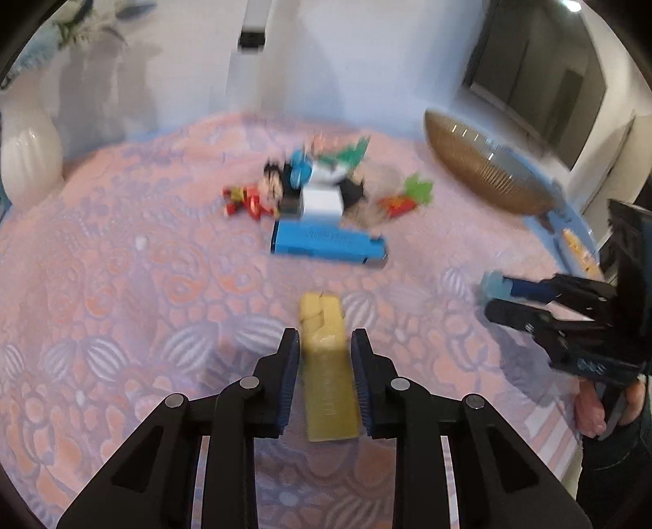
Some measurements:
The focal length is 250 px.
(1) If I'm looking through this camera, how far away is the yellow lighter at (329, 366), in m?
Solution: 0.114 m
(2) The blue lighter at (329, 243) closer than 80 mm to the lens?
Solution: No
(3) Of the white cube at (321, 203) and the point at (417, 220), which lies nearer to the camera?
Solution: The white cube at (321, 203)
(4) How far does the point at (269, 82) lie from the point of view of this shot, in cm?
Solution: 29.9 cm
